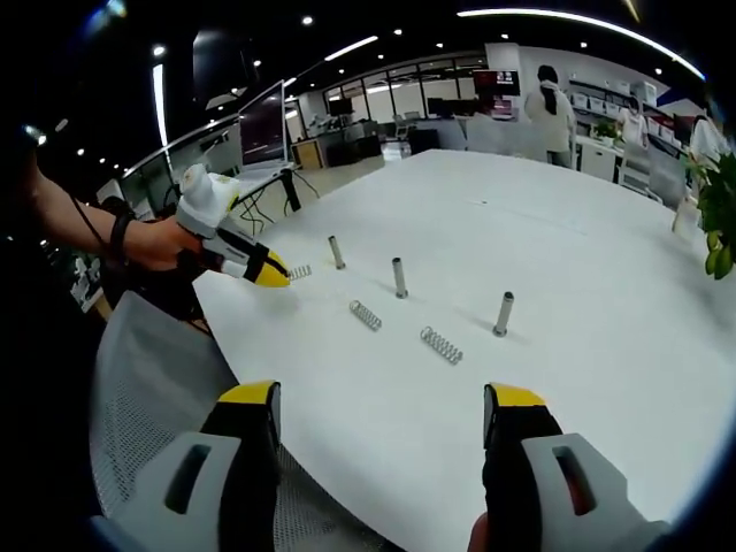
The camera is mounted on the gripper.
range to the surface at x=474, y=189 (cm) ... 59
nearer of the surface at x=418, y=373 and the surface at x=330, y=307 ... surface at x=418, y=373
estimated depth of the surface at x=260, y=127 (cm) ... 55
